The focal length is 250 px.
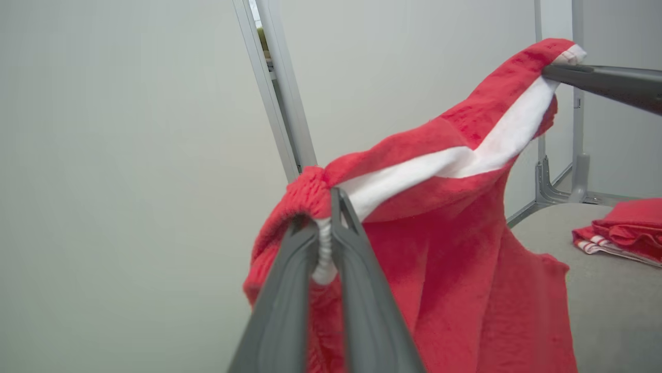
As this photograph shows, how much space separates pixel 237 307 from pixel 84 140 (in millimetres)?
412

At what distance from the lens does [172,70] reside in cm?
42.7

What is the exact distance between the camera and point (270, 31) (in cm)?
49.5

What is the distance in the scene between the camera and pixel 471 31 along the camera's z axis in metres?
0.728

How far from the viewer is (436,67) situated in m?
0.688

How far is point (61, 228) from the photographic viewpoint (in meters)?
0.384

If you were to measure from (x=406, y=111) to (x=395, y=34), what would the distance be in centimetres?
18.9

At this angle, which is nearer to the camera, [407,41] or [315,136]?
[315,136]

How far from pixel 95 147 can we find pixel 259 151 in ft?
0.860

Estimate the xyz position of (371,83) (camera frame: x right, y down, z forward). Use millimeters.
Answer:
(104, -230, 610)

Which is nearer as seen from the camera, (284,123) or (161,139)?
(161,139)

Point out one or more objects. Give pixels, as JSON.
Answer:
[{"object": "garment", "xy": [455, 259]}]

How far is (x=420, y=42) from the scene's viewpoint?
655mm

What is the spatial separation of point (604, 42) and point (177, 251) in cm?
137.3

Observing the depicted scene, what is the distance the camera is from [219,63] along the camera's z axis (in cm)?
45.6

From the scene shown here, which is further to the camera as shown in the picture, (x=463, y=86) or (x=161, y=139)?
(x=463, y=86)

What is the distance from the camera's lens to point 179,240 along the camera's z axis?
46.4 cm

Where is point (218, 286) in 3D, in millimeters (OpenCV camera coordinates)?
(-222, 217, 507)
